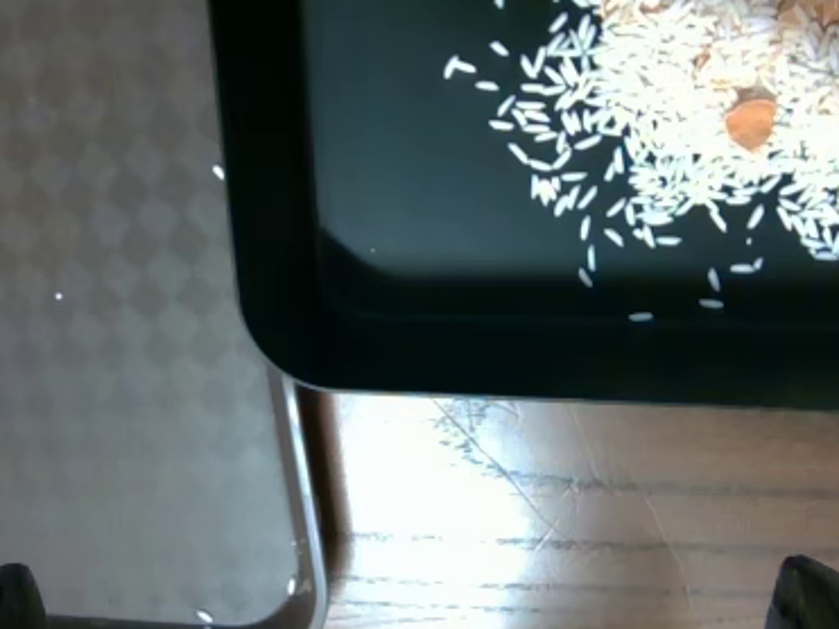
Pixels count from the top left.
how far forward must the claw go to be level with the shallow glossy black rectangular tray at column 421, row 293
about 14.1 cm
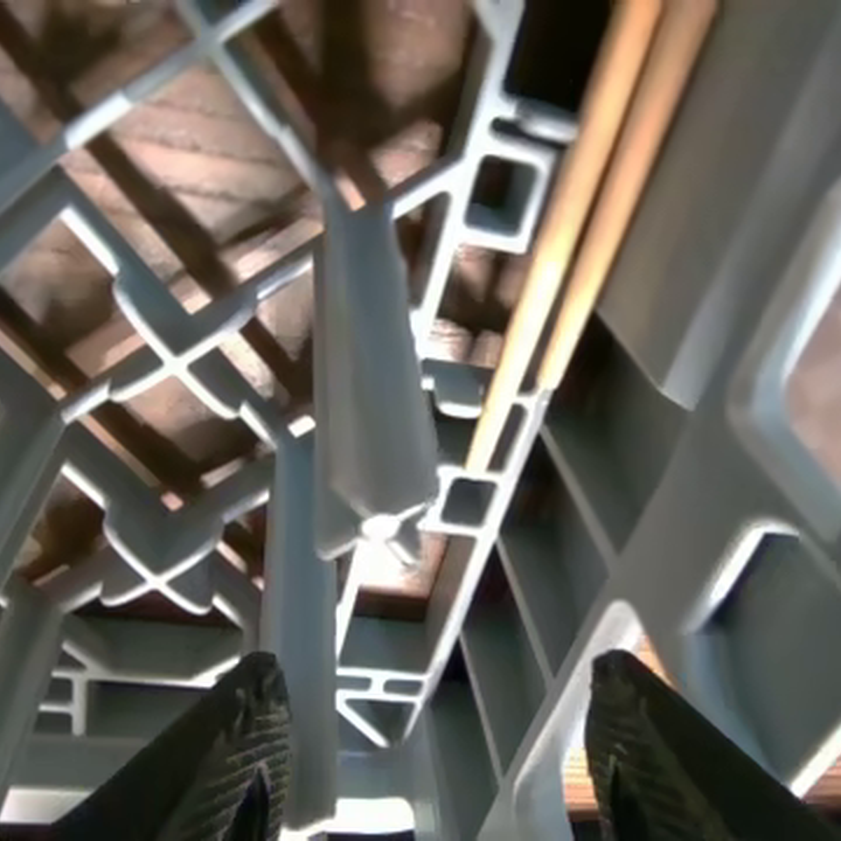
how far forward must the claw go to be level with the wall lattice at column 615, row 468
about 5.8 cm
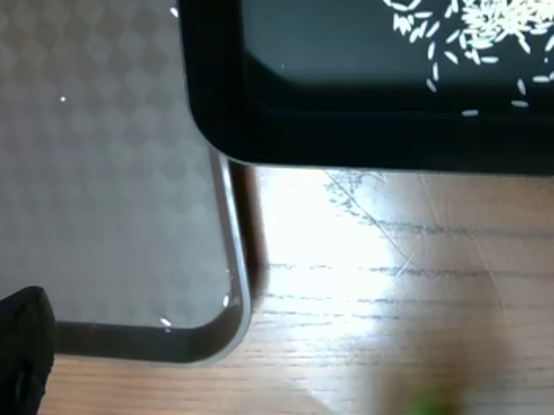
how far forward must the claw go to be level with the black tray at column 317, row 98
about 14.0 cm
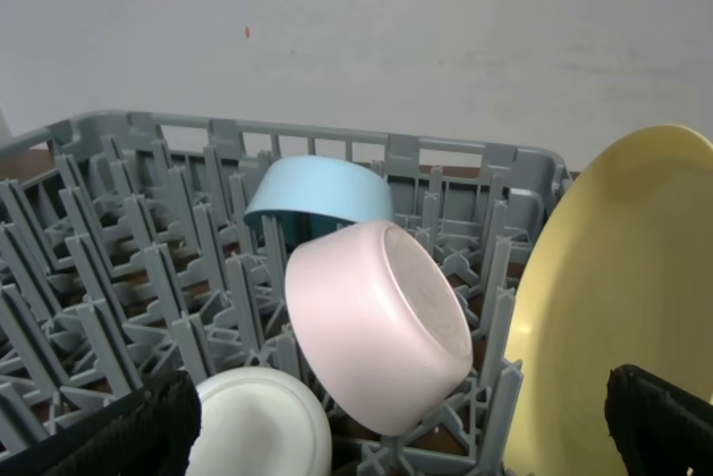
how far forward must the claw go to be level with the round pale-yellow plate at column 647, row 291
about 10.1 cm
